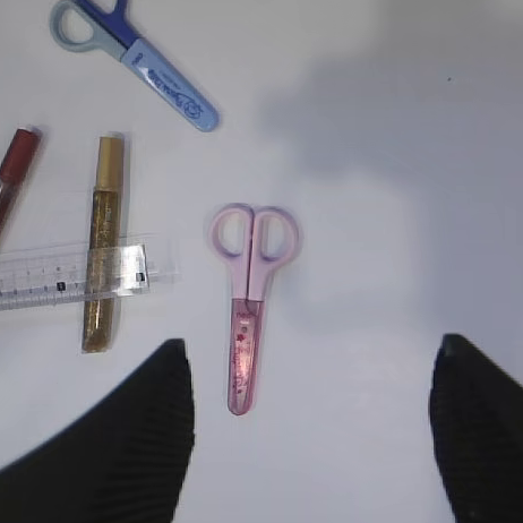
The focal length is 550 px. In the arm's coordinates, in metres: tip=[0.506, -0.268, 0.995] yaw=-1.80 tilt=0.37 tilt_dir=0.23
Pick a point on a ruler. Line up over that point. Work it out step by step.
Ruler: pixel (48, 276)
Going straight down, the gripper lands at: (361, 245)
Offset right in the image ≈ -0.190 m
Offset up in the image ≈ -0.020 m
Image right, in the arm's axes = (cos(yaw), sin(yaw)) = (cos(-1.80), sin(-1.80)) = (-0.227, -0.974)
Image up, in the arm's axes = (-sin(yaw), cos(yaw)) = (0.974, -0.227)
Move = offset right * image right + offset up * image up = -0.190 * (-0.227, -0.974) + (-0.020) * (0.974, -0.227) = (0.024, 0.190) m
Goal = tip + move = (0.506, -0.268) + (0.024, 0.190) = (0.530, -0.078) m
Length of the move = sqrt(0.024^2 + 0.190^2) = 0.192 m
Lined up before the move (within 0.02 m)? 0.192 >= 0.02, so no
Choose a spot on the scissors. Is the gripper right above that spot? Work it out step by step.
Scissors: pixel (113, 36)
Going straight down, the gripper lands at: (361, 245)
Offset right in the image ≈ -0.148 m
Offset up in the image ≈ 0.124 m
Image right, in the arm's axes = (cos(yaw), sin(yaw)) = (cos(-1.80), sin(-1.80)) = (-0.227, -0.974)
Image up, in the arm's axes = (-sin(yaw), cos(yaw)) = (0.974, -0.227)
Move = offset right * image right + offset up * image up = -0.148 * (-0.227, -0.974) + 0.124 * (0.974, -0.227) = (0.154, 0.116) m
Goal = tip + move = (0.506, -0.268) + (0.154, 0.116) = (0.660, -0.152) m
Length of the move = sqrt(0.154^2 + 0.116^2) = 0.193 m
Lined up (within 0.02 m)? 0.193 >= 0.02, so no
